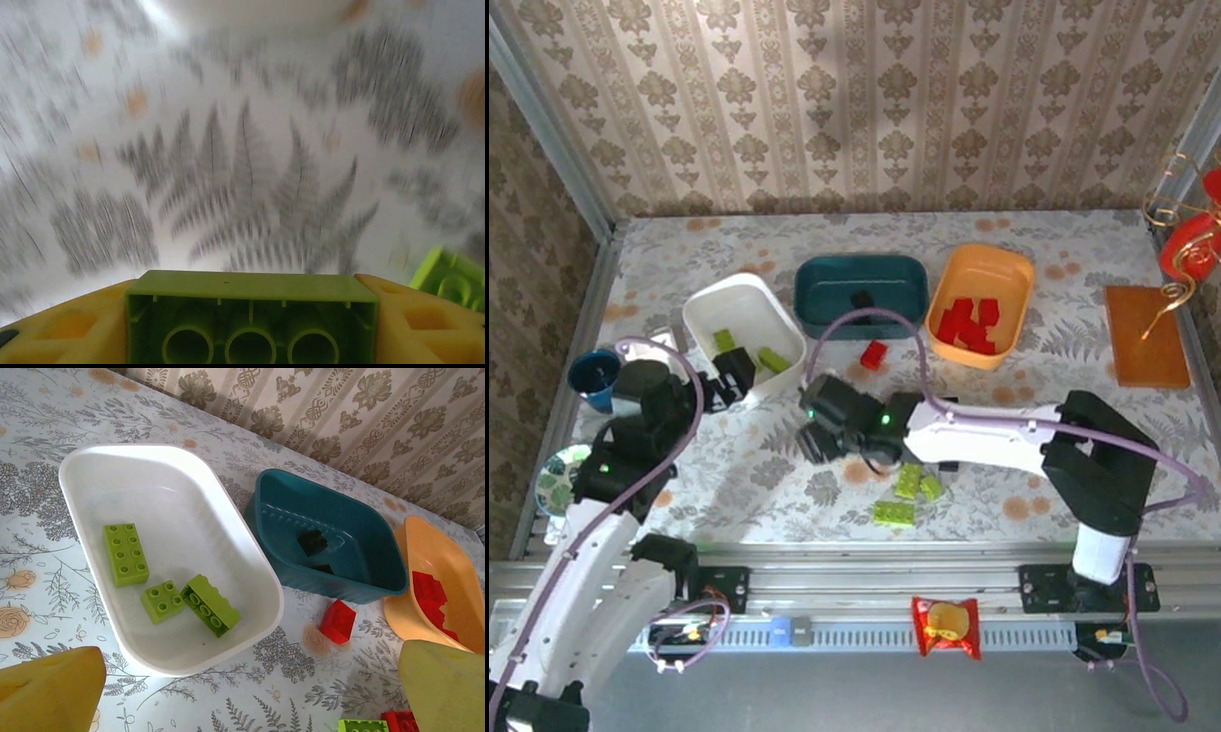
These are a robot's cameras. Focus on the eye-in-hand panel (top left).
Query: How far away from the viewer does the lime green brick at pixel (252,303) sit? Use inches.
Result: 2.9in
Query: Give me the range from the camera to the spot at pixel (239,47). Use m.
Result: 0.188m
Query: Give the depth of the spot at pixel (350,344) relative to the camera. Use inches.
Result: 3.0in
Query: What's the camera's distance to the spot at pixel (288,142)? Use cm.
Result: 17.3cm
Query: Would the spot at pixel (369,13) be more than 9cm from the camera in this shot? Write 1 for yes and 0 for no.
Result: 1
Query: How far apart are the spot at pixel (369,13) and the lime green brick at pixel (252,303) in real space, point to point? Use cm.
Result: 18.6cm
